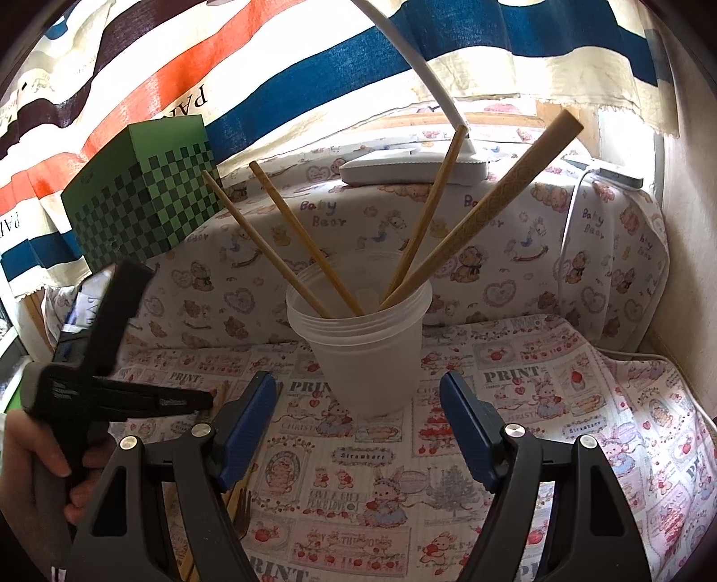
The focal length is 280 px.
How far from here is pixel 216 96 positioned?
245 millimetres

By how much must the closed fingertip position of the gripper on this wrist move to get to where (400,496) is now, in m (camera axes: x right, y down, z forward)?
(0.026, 0.088, 0.013)

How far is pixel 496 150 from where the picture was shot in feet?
0.833

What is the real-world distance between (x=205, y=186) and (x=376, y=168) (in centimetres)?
20.0

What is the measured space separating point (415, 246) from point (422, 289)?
0.042m

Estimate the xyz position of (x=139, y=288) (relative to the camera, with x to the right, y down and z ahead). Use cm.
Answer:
(-13.6, -0.9, 13.0)

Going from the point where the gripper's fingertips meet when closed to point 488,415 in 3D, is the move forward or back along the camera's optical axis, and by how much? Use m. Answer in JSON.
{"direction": "back", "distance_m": 0.049}

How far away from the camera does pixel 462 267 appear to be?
23.2 cm

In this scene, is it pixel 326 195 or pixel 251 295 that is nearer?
pixel 326 195

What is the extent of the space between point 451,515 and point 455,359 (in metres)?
0.139

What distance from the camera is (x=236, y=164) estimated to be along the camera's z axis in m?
0.286

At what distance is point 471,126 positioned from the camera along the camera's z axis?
10.57 inches

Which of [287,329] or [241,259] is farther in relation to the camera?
[287,329]

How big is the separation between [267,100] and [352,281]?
0.803ft

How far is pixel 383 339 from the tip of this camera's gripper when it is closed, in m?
0.027

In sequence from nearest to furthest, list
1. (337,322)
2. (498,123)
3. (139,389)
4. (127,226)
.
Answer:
(337,322)
(139,389)
(127,226)
(498,123)

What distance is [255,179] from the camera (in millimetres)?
298

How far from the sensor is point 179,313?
27.9 centimetres

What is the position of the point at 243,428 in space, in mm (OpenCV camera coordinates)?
(-38, 41, 78)

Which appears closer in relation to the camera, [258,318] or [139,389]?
[139,389]

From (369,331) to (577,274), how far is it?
0.242m

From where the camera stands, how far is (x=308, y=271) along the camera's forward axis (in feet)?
0.662

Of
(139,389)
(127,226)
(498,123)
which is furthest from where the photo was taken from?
(498,123)

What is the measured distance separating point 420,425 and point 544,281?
0.184 metres

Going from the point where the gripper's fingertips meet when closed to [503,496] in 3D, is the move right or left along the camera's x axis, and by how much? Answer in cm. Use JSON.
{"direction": "right", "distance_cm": 3.4}

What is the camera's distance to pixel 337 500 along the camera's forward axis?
0.147 metres

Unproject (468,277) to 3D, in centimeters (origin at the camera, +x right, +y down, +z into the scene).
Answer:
(10.0, -2.3, 23.7)
